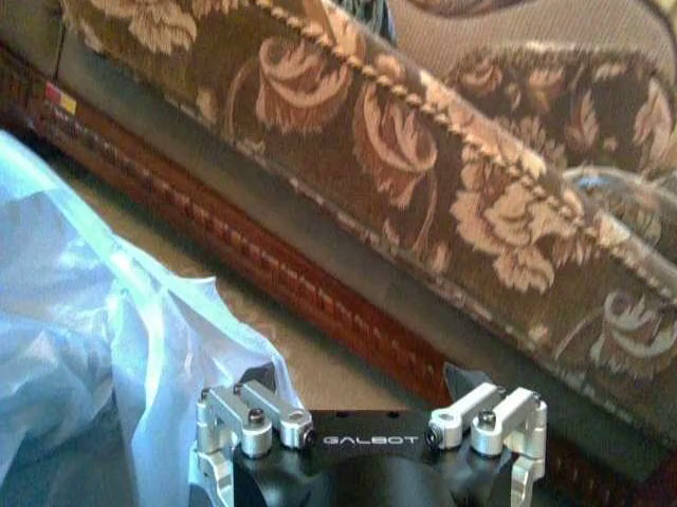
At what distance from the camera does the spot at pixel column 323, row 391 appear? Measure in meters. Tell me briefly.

The camera sees the spot at pixel column 323, row 391 at a depth of 0.678 m.

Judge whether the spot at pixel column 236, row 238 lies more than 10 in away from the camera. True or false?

true

